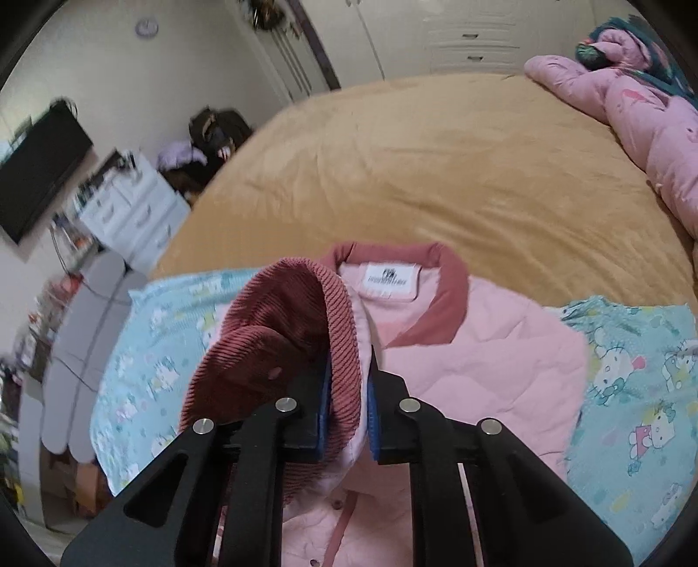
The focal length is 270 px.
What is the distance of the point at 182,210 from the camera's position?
56.41 inches

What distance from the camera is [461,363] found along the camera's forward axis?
26.5 centimetres

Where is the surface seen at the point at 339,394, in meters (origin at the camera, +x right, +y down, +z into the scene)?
(-0.003, 0.039, 0.092)

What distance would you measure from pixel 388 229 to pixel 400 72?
205.7 cm

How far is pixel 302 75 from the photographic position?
84.54 inches

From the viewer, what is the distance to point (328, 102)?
1.074m

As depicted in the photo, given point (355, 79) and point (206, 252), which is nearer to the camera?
point (206, 252)

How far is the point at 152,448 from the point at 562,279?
84.4 cm

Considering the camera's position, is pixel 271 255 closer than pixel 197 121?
Yes

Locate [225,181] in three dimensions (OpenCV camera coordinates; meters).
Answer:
(-0.469, -0.402, 0.900)

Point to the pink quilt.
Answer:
(646, 118)

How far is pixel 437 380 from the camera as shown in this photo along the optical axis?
262 mm

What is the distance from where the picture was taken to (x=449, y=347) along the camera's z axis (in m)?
0.287

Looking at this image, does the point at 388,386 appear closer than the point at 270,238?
Yes

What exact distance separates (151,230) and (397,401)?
5.589 ft

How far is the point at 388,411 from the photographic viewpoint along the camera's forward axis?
7.8 centimetres

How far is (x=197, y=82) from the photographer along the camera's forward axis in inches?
62.09

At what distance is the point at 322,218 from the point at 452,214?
272mm
